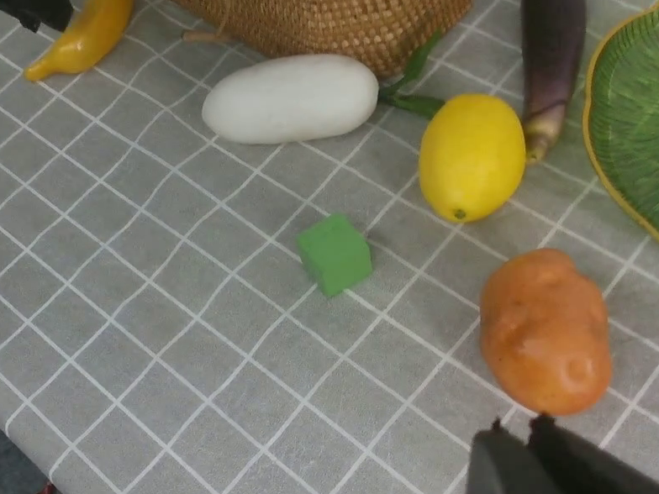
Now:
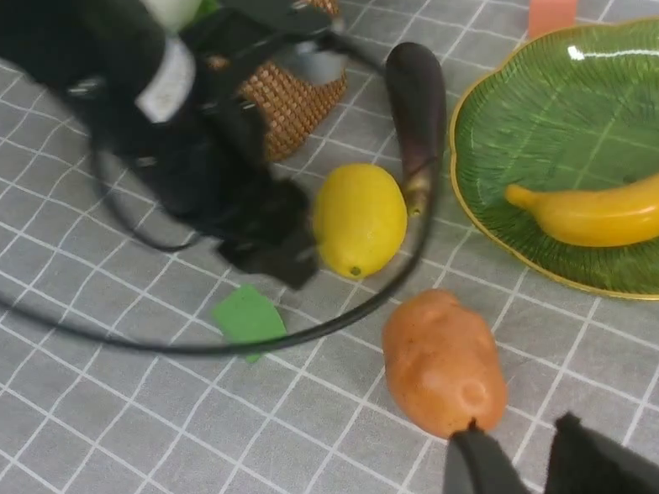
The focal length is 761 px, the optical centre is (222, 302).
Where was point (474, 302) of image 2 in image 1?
[583, 267]
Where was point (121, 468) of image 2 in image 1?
[181, 386]
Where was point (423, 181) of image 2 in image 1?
[545, 125]
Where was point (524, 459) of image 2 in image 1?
[614, 443]
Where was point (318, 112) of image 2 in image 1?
[438, 31]
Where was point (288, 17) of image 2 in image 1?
moved
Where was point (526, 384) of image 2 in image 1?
[627, 365]
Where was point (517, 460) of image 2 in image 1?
[605, 444]
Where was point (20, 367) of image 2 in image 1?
[85, 264]
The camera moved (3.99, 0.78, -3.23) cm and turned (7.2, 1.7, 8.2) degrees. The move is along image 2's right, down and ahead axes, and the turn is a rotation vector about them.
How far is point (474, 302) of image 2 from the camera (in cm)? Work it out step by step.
Match in image 1: (583, 267)
Lens distortion: small
Corrected for the turn = (583, 267) rotated by (-7.2, -1.7, -8.2) degrees = (553, 313)
Parallax in x = 553 - 474 = 79 px
Pixels from centre = 553 - 222 = 331 px
Depth = (focal length * move right - pixels from centre * move ahead) / parallax = (761 * 3.99 - 331 * (-3.23)) / 79 = (3036.39 - (-1069.13)) / 79 = 4105.52 / 79 = 52.0 cm
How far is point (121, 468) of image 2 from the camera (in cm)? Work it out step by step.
Match in image 1: (181, 386)
Lens distortion: small
Corrected for the turn = (181, 386) rotated by (-7.2, -1.7, -8.2) degrees = (177, 491)
Parallax in x = 177 - 121 = 56 px
Pixels from centre = 177 - 222 = -45 px
Depth = (focal length * move right - pixels from centre * move ahead) / parallax = (761 * 3.99 - (-45) * (-3.23)) / 56 = (3036.39 - 145.35) / 56 = 2891.04 / 56 = 51.6 cm
